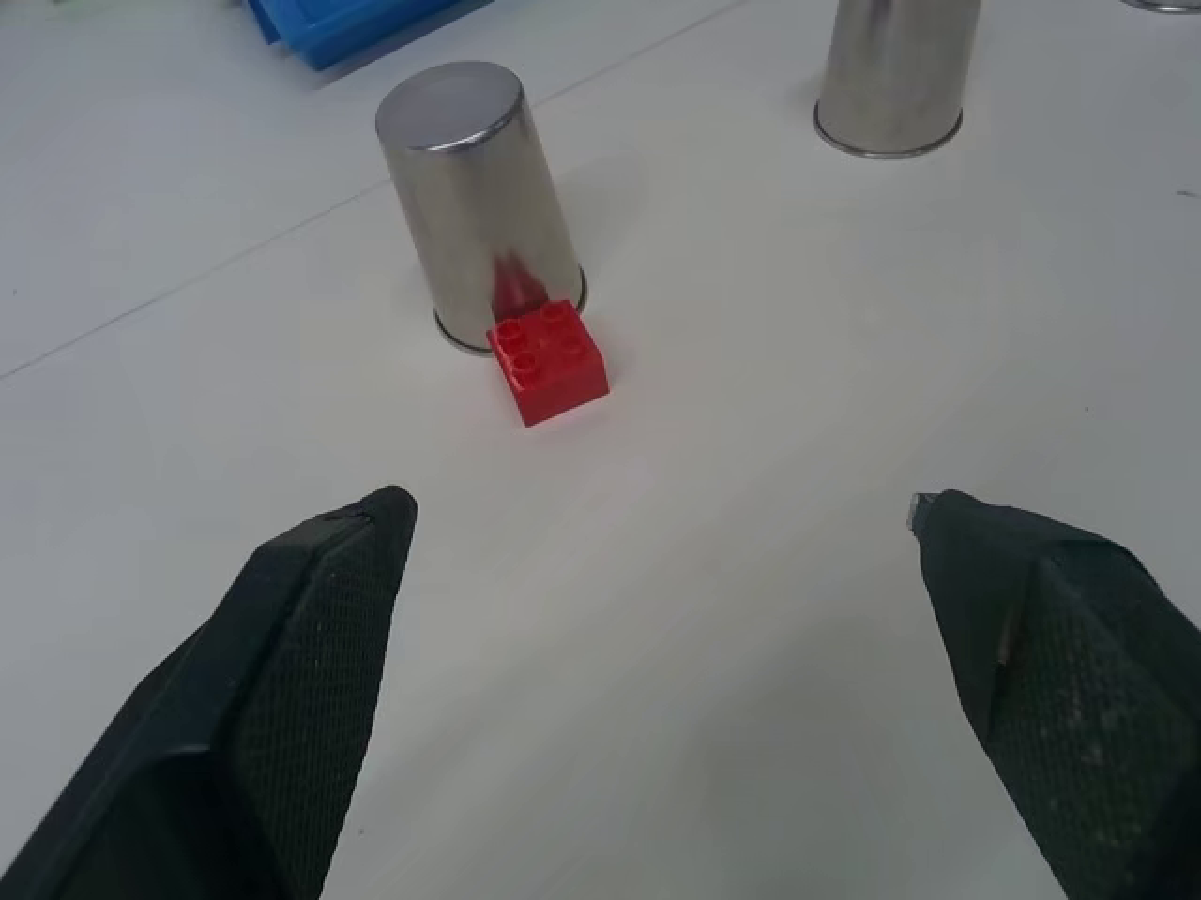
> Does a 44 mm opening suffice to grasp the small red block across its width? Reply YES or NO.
YES
